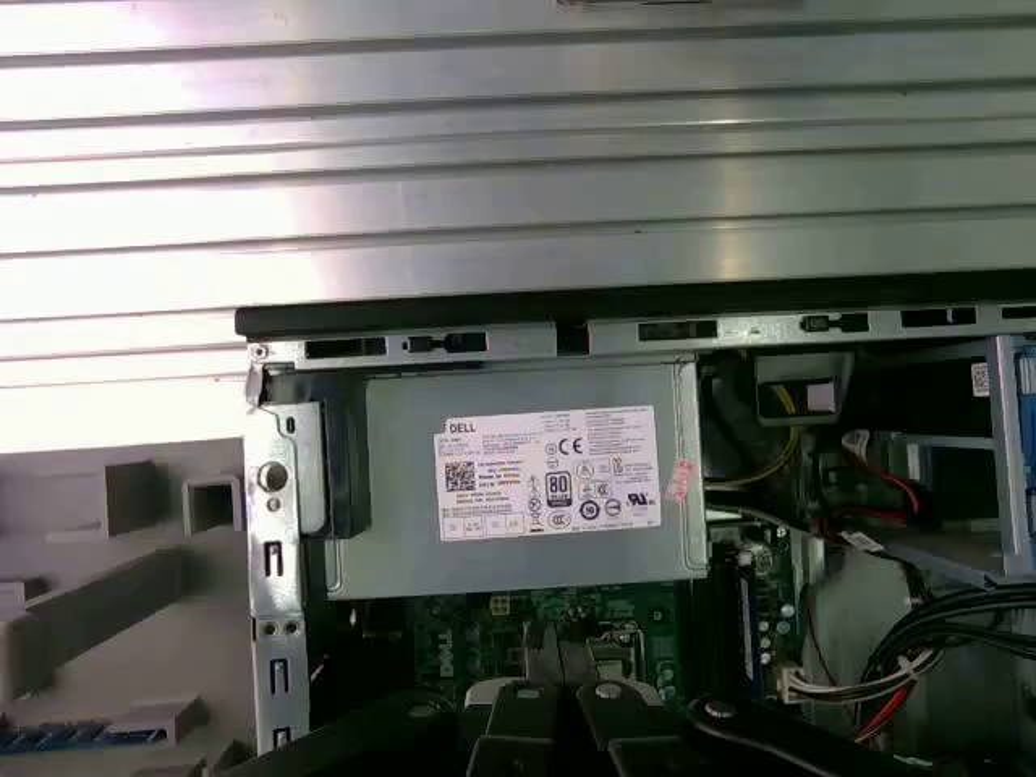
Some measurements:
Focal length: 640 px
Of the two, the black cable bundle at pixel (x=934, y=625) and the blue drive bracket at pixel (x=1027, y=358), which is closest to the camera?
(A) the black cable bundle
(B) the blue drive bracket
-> B
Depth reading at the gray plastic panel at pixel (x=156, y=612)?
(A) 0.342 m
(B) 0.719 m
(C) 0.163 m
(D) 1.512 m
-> A
